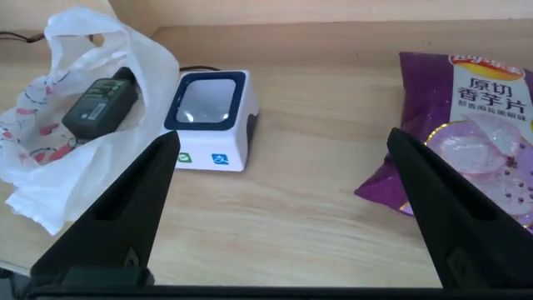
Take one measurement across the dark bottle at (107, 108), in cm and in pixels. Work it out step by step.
Actual size ≈ 7.5 cm
Edge pixels: (86, 89), (122, 121)
Apparent size = √((122 - 86)² + (121 - 89)²) = 48 px
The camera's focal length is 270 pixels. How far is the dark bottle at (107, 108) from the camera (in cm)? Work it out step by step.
Depth = focal length · actual size / apparent size = 270 · 7.5 / 48 = 42.2 cm
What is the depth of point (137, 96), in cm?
44.7
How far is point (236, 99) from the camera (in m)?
0.312
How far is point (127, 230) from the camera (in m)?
0.075
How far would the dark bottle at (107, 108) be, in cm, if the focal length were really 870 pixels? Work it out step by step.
Depth = focal length · actual size / apparent size = 870 · 7.5 / 48 = 135.9 cm
